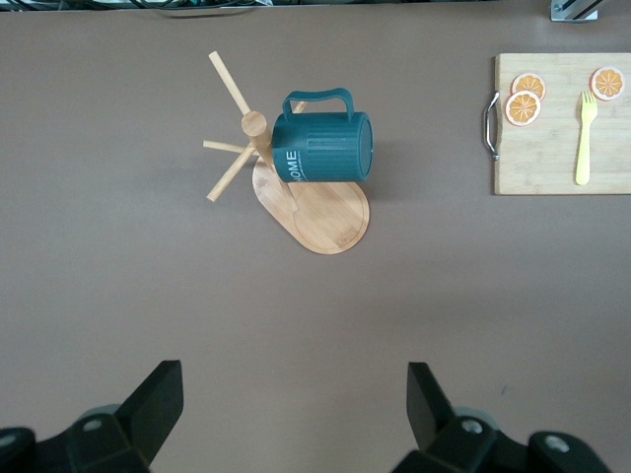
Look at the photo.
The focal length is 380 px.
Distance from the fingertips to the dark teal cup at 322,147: 28.5 cm.
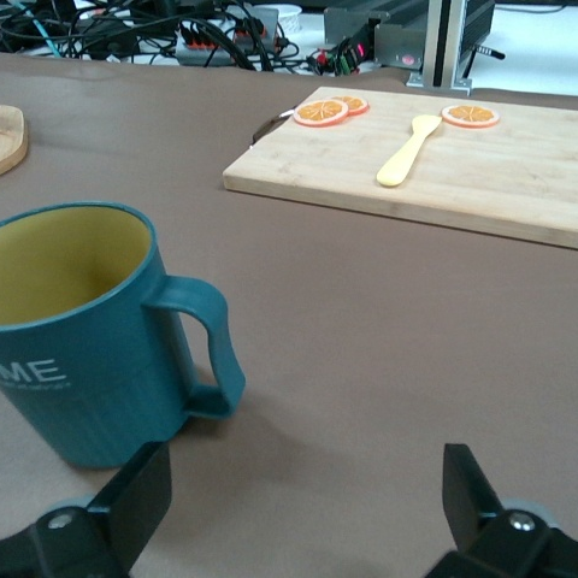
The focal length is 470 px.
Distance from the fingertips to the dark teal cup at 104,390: 8.8 cm.
